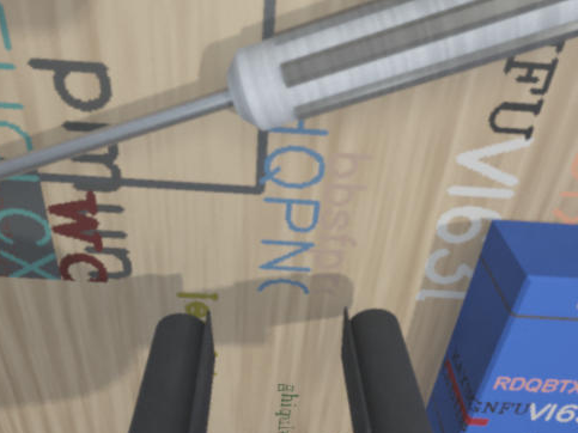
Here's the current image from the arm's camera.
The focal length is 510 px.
Prompt: If you measured from the camera, would point 121,392 or point 1,54 be closer?
(a) point 121,392
(b) point 1,54
Response: b

Prompt: Find the distance between the screwdriver at 396,42 and the camera.
(a) 80mm
(b) 8mm
(c) 37mm
(d) 17mm
Response: a

Prompt: Let me know the depth of point 12,139.
(a) 106mm
(b) 199mm
Response: a

Prompt: Looking at this photo, what's the depth of point 84,250?
(a) 267mm
(b) 122mm
Response: b

Prompt: Give the depth of point 267,29 relative to the camera.
(a) 48mm
(b) 94mm
Response: b

